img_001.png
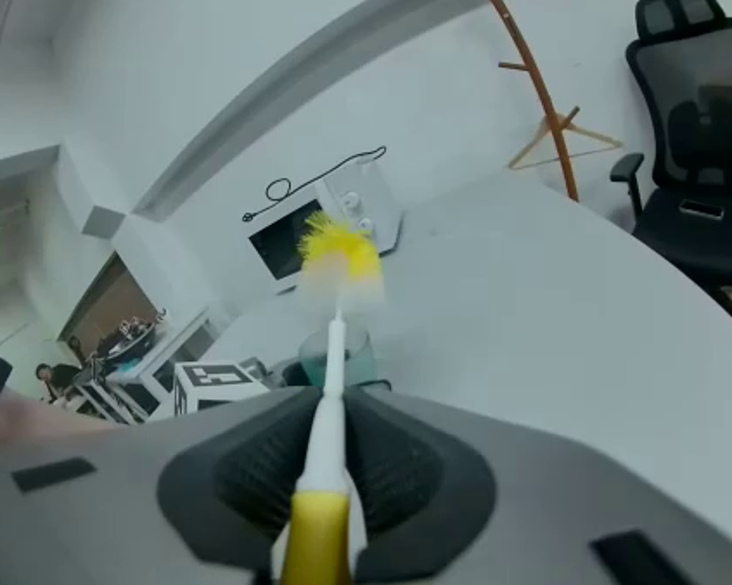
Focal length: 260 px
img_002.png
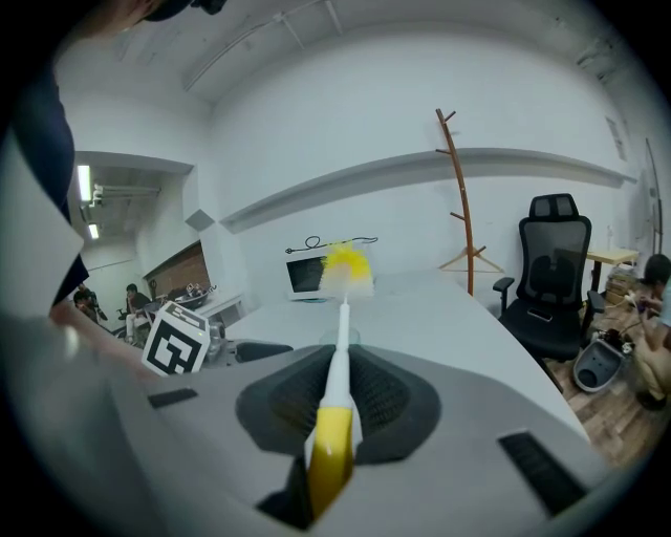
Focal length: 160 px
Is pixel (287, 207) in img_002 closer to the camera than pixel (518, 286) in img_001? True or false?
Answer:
False.
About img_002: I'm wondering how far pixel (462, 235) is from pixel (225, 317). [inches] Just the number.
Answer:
92
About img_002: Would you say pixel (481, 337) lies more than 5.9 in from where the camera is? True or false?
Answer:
True.
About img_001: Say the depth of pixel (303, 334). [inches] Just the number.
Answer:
21
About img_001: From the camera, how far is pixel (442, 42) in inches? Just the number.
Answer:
27
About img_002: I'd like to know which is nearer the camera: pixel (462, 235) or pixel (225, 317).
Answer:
pixel (462, 235)
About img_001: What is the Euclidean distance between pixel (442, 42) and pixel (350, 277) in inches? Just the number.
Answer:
42
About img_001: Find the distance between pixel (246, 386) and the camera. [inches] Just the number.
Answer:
7
